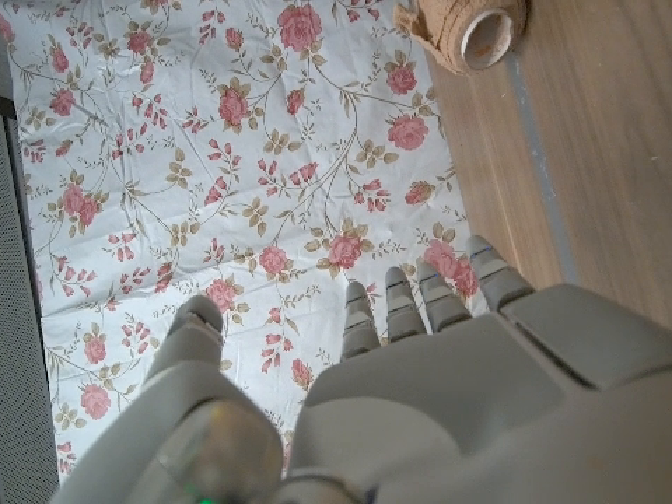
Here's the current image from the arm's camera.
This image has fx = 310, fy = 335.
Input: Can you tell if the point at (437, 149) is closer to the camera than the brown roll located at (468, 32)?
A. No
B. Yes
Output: A.
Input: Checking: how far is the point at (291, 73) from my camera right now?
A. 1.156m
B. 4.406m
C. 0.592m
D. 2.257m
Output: C.
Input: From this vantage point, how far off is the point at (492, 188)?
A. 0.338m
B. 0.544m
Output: A.
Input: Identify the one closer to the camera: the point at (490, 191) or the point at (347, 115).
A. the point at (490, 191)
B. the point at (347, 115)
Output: A.
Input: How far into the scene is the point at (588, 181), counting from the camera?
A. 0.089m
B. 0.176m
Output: B.
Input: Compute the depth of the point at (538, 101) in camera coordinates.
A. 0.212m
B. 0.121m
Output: A.
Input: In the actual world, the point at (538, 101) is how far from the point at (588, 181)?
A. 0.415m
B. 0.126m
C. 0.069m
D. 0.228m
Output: C.
